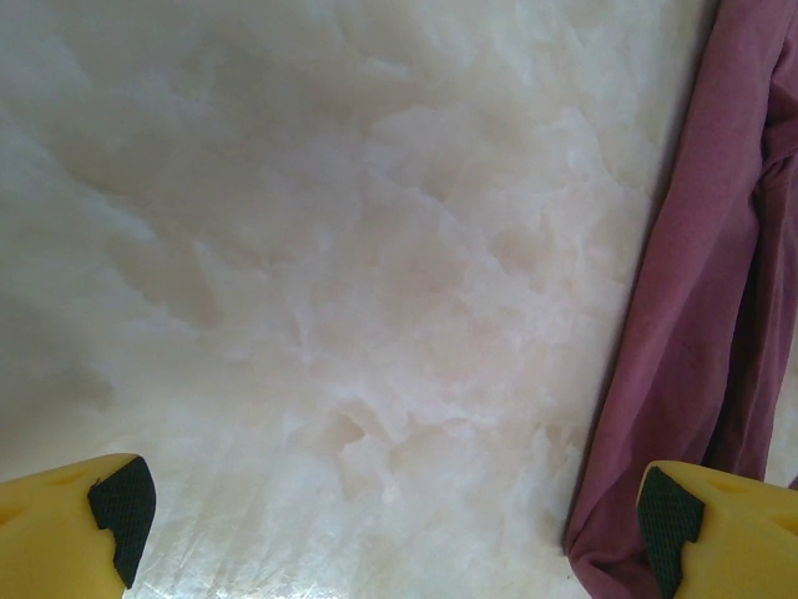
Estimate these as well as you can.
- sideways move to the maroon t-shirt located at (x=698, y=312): right 5.7 in
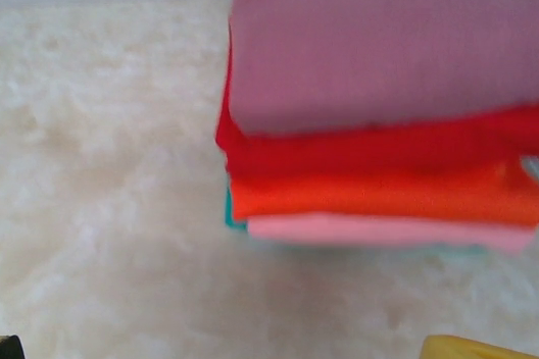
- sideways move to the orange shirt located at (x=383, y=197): right 3.3 in
